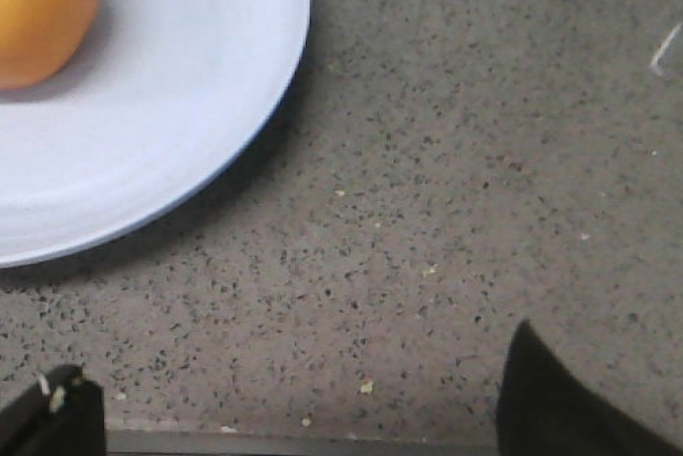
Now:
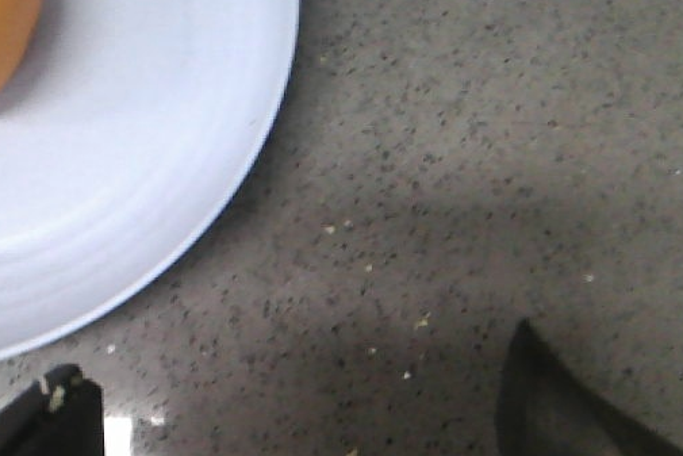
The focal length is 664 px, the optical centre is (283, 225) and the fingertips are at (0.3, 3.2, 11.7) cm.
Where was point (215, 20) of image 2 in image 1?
[240, 33]
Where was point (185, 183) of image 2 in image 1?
[212, 144]
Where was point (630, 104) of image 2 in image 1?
[603, 101]
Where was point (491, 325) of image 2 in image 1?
[496, 274]
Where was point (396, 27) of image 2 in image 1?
[393, 45]
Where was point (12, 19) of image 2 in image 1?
[75, 2]
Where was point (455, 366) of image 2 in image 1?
[464, 309]
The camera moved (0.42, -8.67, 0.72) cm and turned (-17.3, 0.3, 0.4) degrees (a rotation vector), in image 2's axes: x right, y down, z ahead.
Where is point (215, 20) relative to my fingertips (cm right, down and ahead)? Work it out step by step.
In image 1: (240, 33)
Lens distortion: small
Without the rotation = (240, 33) rotated by (17.3, -0.3, -0.4) degrees = (227, -213)
Parallax in y = -213 - 20 = -233 px
Pixels from centre = -213 - 225 = -438 px
Depth = (focal length · move down - pixels from centre · move ahead) / parallax = (664 · (-8.67) - (-438) · 0.72) / (-233) = (-5756.88 - (-315.36)) / (-233) = -5441.52 / (-233) = 23.4 cm
Right of the camera = (x - centre x) · depth / focal length = (215 - 283) · 23.4 / 664 = -2.4 cm
Down from the camera = (y - centre y) · depth / focal length = (20 - 225) · 23.4 / 664 = -7.2 cm
Offset = (right, down, depth) - fingertips = (-2.4, -7.2, 23.4) - (0.3, 3.2, 11.7) = (-2.7, -10.4, 11.7) cm
Would closing now pinch that exact spot? no
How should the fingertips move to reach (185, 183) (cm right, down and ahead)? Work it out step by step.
In image 1: (212, 144)
Lens distortion: small
Without the rotation = (212, 144) rotated by (17.3, -0.3, -0.4) degrees = (201, -74)
Parallax in y = -74 - 183 = -257 px
Pixels from centre = -74 - 225 = -299 px
Depth = (focal length · move down - pixels from centre · move ahead) / parallax = (664 · (-8.67) - (-299) · 0.72) / (-257) = (-5756.88 - (-215.28)) / (-257) = -5541.6 / (-257) = 21.6 cm
Right of the camera = (x - centre x) · depth / focal length = (185 - 283) · 21.6 / 664 = -3.2 cm
Down from the camera = (y - centre y) · depth / focal length = (183 - 225) · 21.6 / 664 = -1.4 cm
Offset = (right, down, depth) - fingertips = (-3.2, -1.4, 21.6) - (0.3, 3.2, 11.7) = (-3.5, -4.6, 9.9) cm
Would closing now pinch that exact spot? no
